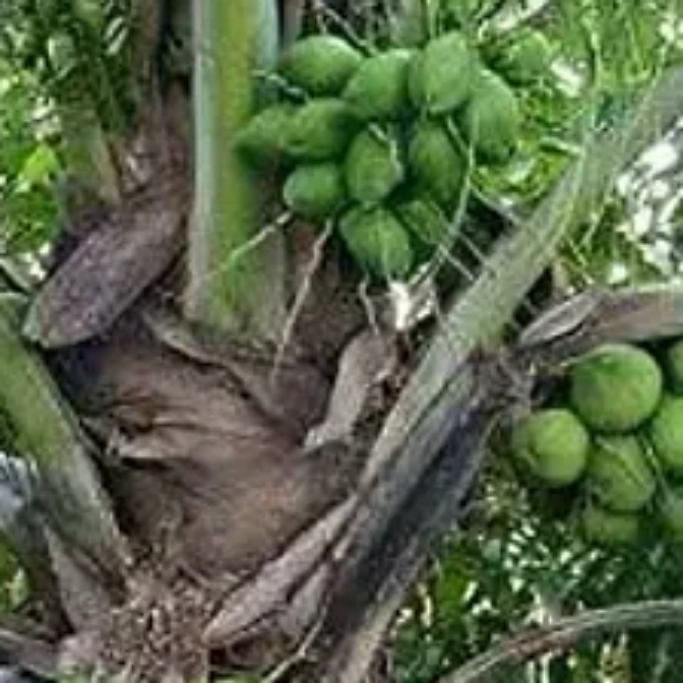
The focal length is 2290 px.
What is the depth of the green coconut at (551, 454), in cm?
193.4
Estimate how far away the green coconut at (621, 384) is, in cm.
191.1
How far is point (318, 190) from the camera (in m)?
1.695
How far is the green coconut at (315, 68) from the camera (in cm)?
168.8
